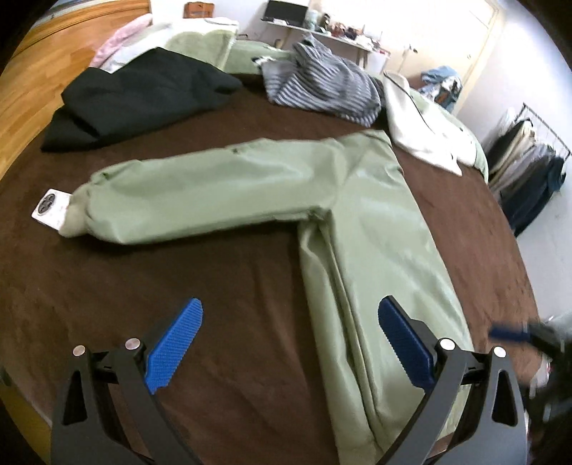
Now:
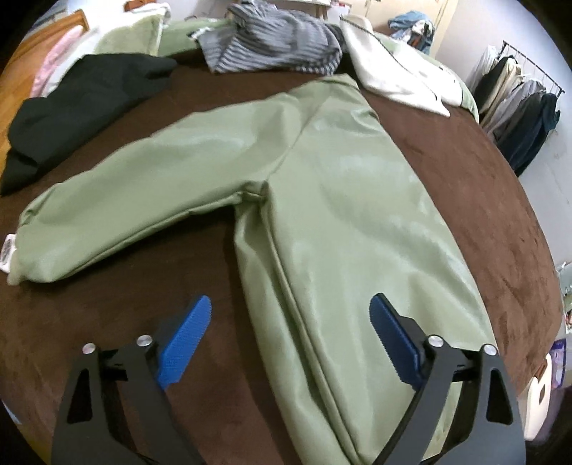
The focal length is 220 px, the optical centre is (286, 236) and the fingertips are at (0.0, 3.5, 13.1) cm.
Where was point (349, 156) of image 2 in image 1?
[380, 201]
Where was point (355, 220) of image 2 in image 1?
[381, 247]
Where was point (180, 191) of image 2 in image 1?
[258, 201]
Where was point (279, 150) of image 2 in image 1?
[333, 187]
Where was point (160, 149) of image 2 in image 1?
[244, 163]
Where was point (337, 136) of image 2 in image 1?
[373, 184]
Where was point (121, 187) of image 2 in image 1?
[204, 183]
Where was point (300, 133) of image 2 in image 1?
[347, 177]
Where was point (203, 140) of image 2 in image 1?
[275, 165]
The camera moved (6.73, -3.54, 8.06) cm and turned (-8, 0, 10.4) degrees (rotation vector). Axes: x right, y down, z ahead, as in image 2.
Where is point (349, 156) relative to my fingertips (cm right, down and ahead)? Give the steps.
Same point in image 1: (380, 201)
Lens distortion: too large to triangulate
Depth by eye ≈ 29.4 cm
Right of the camera ≈ 9.0 cm
Down from the camera ≈ -11.5 cm
Offset = (right, down, depth) - fingertips = (9.0, -11.5, 29.4) - (0.0, 3.5, 13.1) = (9.0, -15.0, 16.3) cm
Would the fingertips close on that exact spot? no
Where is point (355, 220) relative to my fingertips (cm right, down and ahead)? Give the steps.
Same point in image 1: (381, 247)
Lens distortion: too large to triangulate
Depth by eye ≈ 24.3 cm
Right of the camera ≈ 7.8 cm
Down from the camera ≈ -1.9 cm
Offset = (right, down, depth) - fingertips = (7.8, -1.9, 24.3) - (0.0, 3.5, 13.1) = (7.8, -5.4, 11.2) cm
Would the fingertips close on that exact spot? no
